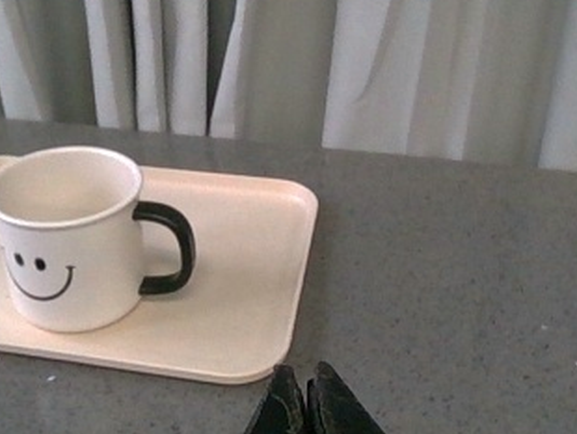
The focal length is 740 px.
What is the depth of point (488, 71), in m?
0.612
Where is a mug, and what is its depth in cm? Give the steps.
Pixel: (80, 280)
Edges: (2, 258), (176, 209)
Span in pixels = √((176 − 2)² + (258 − 209)²) = 181 px
Physical span ≈ 10.4 cm
Depth = focal length × physical span / span in pixels = 740 × 10.4 / 181 = 42.5 cm
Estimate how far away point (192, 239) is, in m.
0.454
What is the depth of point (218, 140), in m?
0.689
